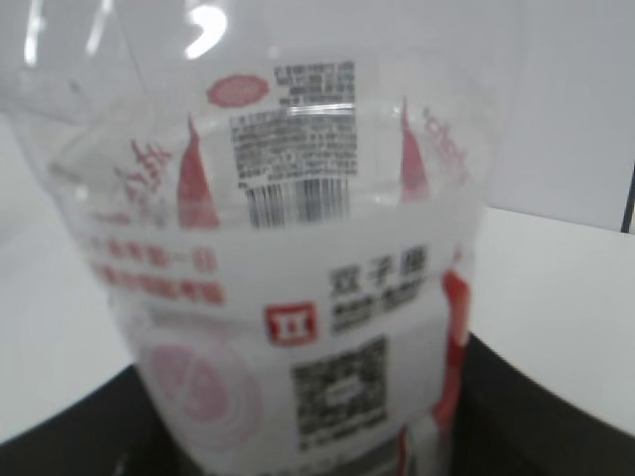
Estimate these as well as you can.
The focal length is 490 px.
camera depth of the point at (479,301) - 24.4 cm
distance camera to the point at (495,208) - 30.8 cm
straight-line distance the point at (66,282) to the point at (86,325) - 5.4 cm
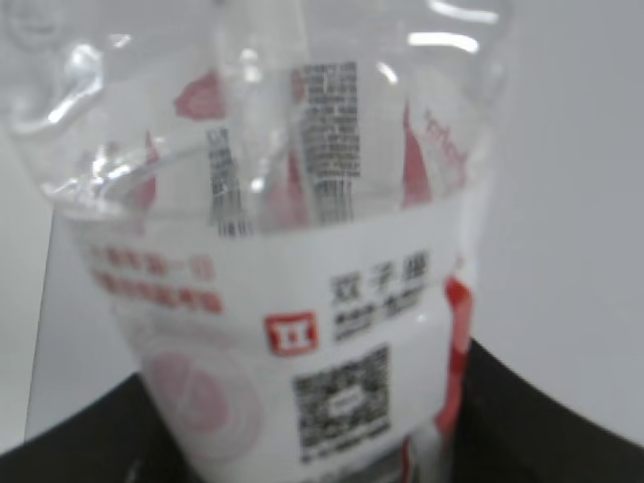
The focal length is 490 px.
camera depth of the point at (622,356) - 29.8 cm
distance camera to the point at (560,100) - 35.7 cm
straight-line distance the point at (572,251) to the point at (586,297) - 3.0 cm
